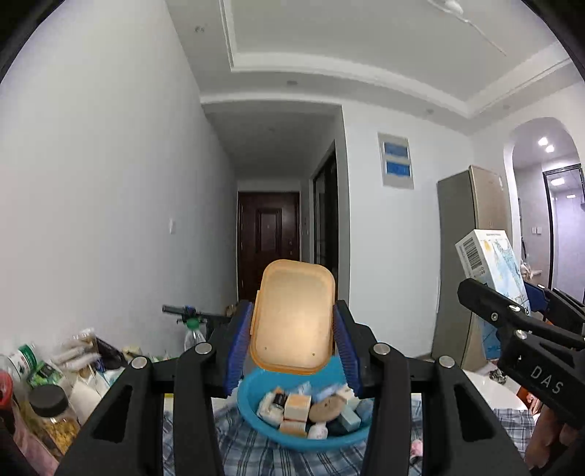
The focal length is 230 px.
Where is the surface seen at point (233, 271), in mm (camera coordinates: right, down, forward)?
(-1025, 423, 3796)

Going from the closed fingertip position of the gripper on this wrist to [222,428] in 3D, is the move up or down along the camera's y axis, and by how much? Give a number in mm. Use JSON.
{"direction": "down", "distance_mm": 343}

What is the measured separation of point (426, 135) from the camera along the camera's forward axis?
1.754m

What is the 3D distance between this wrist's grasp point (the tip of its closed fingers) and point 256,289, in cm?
431.7

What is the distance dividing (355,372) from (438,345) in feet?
7.610

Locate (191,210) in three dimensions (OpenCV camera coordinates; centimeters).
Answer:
(-82.4, -30.1, 168.4)

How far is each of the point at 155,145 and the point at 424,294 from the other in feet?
7.614

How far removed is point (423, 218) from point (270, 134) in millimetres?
1887

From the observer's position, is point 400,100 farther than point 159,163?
Yes

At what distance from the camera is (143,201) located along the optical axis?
0.928 meters

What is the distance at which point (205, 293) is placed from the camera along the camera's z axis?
2.080 m

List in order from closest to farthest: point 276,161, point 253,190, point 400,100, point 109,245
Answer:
point 109,245, point 400,100, point 276,161, point 253,190

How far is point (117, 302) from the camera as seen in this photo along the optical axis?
70.0cm

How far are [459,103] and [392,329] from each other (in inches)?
94.02

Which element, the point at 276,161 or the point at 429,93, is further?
the point at 276,161

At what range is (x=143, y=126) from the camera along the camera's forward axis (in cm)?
80.3

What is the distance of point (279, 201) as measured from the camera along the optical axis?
4328 mm

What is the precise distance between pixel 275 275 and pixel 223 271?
10.070 ft

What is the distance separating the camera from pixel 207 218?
2158 mm

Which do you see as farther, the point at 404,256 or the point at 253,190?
the point at 253,190

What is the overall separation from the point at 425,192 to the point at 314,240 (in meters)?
1.927

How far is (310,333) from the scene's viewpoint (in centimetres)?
9.5

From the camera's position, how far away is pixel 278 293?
10.3 cm

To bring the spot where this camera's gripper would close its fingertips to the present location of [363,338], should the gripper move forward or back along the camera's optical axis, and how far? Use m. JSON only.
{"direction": "back", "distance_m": 0.056}

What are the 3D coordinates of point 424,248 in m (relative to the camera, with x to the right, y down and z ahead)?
(1.173, 0.012, 1.752)

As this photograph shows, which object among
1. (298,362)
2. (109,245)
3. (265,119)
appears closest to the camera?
(298,362)

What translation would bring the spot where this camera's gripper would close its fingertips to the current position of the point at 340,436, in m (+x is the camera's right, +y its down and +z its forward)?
(0.102, 0.363, 0.211)
